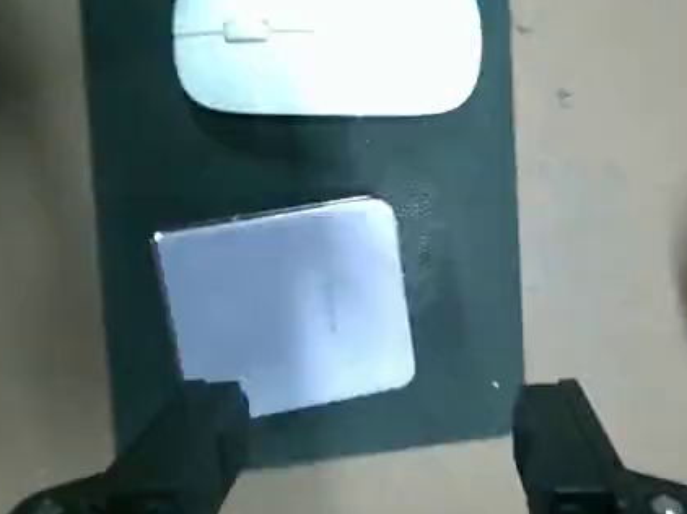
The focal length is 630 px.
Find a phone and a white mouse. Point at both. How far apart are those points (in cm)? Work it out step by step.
Phone: at (288, 303), depth ≈ 23.7 cm
White mouse: at (326, 31), depth ≈ 22.5 cm
Difference across the image ≈ 10.1 cm
Depth difference = 23.7 − 22.5 = 1.2 cm
Distance = √(difference across the image² + depth difference²) = √(10.1² + 1.2²) = 10.2 cm
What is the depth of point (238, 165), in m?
0.241
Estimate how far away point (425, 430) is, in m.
0.262
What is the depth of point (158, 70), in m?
0.234
